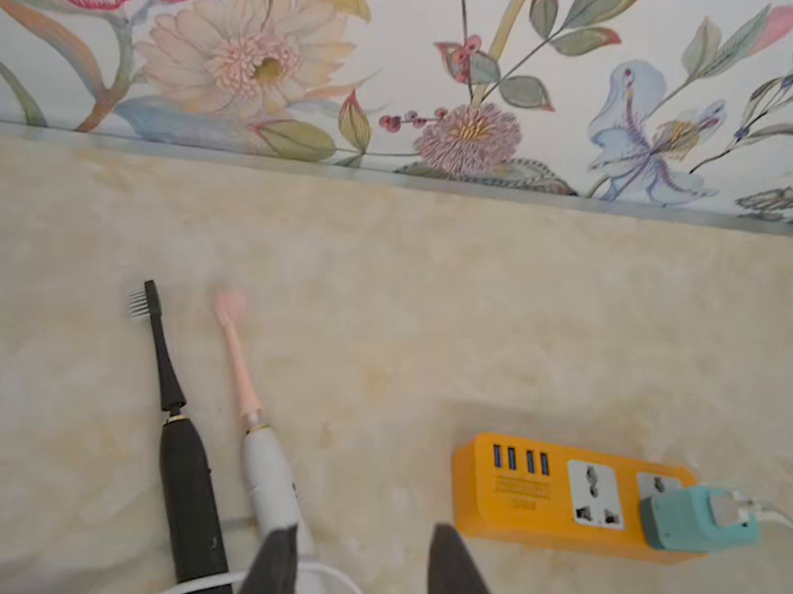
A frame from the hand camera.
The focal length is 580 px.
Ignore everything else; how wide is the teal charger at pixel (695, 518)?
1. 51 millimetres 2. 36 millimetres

2

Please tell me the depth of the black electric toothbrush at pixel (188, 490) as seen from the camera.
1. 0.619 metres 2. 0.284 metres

2

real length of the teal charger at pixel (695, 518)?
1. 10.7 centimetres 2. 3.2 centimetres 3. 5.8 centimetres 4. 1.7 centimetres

3

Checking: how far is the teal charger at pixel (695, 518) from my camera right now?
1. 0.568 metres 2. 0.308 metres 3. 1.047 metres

2

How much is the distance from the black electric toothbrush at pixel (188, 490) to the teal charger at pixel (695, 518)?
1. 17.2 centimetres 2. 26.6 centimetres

2

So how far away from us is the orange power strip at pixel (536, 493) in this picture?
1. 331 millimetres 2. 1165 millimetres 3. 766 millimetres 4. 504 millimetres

1

